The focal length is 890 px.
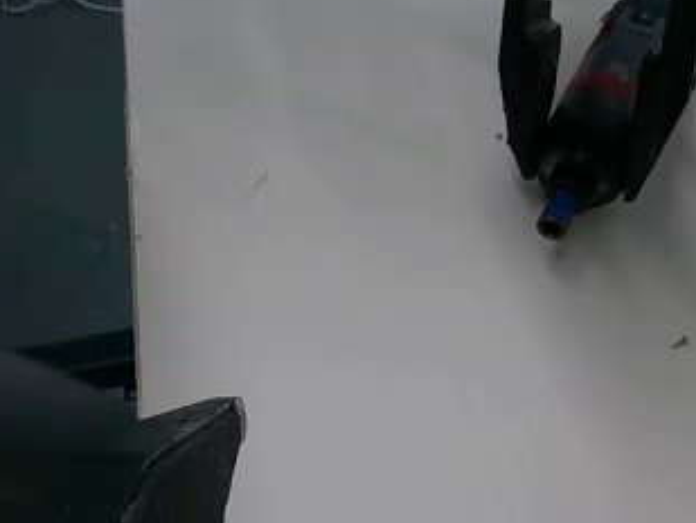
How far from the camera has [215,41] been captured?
369 mm

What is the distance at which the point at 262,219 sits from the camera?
1.007 ft

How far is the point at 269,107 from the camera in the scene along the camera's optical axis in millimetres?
342

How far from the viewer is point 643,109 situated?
10.64 inches

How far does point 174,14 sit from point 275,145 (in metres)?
0.09

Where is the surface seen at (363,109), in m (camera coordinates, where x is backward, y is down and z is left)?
(-0.338, -0.056, -0.006)

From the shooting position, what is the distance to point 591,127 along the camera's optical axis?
0.29 meters

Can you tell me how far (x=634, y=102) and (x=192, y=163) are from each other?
155mm

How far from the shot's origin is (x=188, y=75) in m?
0.36

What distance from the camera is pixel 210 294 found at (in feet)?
0.95

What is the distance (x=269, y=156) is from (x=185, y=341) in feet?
0.27

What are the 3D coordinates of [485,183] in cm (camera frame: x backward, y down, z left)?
(-31.1, -2.7, -4.8)

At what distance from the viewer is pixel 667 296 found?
0.28 metres

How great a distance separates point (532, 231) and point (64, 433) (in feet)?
0.89

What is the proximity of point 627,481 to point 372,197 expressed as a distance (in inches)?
5.14

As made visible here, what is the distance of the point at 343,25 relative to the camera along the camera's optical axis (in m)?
0.37

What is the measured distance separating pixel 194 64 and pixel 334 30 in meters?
0.06

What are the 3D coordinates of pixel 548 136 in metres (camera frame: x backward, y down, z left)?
(-0.292, -0.041, -0.066)
